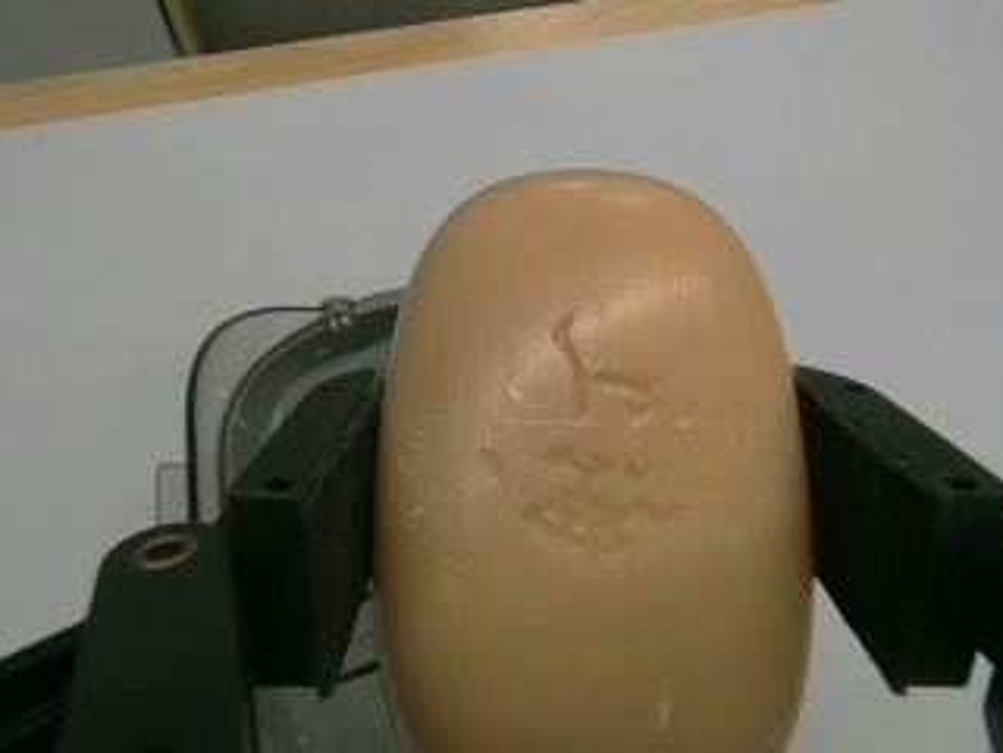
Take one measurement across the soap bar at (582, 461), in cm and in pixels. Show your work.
Real size ≈ 5.1 cm
Edge pixels: (380, 461), (800, 461)
Apparent size = 800 - 380 = 420 px
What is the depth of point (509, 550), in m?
0.074
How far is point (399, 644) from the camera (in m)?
0.076
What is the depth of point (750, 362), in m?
0.083
